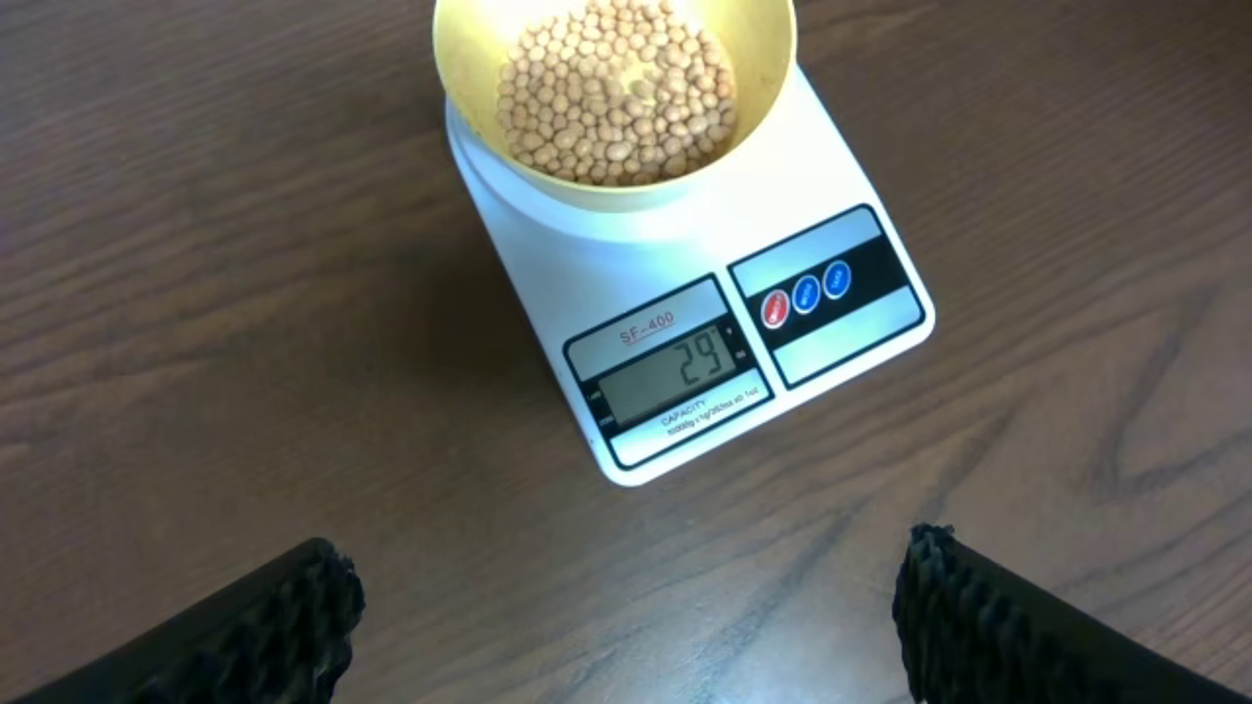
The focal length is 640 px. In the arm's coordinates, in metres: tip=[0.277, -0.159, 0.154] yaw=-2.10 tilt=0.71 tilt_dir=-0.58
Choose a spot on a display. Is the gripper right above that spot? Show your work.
Display: pixel (693, 362)
Spot straight below the gripper: (611, 541)
Offset right in the image ≈ 0.031 m
Offset up in the image ≈ 0.068 m
Image right, in the arm's axes = (cos(yaw), sin(yaw)) = (cos(-2.10), sin(-2.10)) = (-0.505, -0.863)
Image up, in the arm's axes = (-sin(yaw), cos(yaw)) = (0.863, -0.505)
Move = offset right * image right + offset up * image up = 0.031 * (-0.505, -0.863) + 0.068 * (0.863, -0.505) = (0.043, -0.061) m
New position = tip + move = (0.277, -0.159) + (0.043, -0.061) = (0.320, -0.220) m
Length of the move = sqrt(0.043^2 + (-0.061)^2) = 0.075 m
Lined up (within 0.02 m)? 0.075 >= 0.02, so no
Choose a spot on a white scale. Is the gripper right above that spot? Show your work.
White scale: pixel (718, 302)
Spot straight below the gripper: (611, 541)
Offset right in the image ≈ 0.041 m
Offset up in the image ≈ 0.092 m
Image right, in the arm's axes = (cos(yaw), sin(yaw)) = (cos(-2.10), sin(-2.10)) = (-0.505, -0.863)
Image up, in the arm's axes = (-sin(yaw), cos(yaw)) = (0.863, -0.505)
Move = offset right * image right + offset up * image up = 0.041 * (-0.505, -0.863) + 0.092 * (0.863, -0.505) = (0.059, -0.082) m
New position = tip + move = (0.277, -0.159) + (0.059, -0.082) = (0.336, -0.241) m
Length of the move = sqrt(0.059^2 + (-0.082)^2) = 0.101 m
Lined up (within 0.02 m)? 0.101 >= 0.02, so no
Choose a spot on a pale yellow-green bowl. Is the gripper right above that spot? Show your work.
Pale yellow-green bowl: pixel (476, 45)
Spot straight below the gripper: (611, 541)
Offset right in the image ≈ -0.052 m
Offset up in the image ≈ 0.171 m
Image right, in the arm's axes = (cos(yaw), sin(yaw)) = (cos(-2.10), sin(-2.10)) = (-0.505, -0.863)
Image up, in the arm's axes = (-sin(yaw), cos(yaw)) = (0.863, -0.505)
Move = offset right * image right + offset up * image up = -0.052 * (-0.505, -0.863) + 0.171 * (0.863, -0.505) = (0.174, -0.041) m
New position = tip + move = (0.277, -0.159) + (0.174, -0.041) = (0.451, -0.200) m
Length of the move = sqrt(0.174^2 + (-0.041)^2) = 0.179 m
Lined up (within 0.02 m)? 0.179 >= 0.02, so no
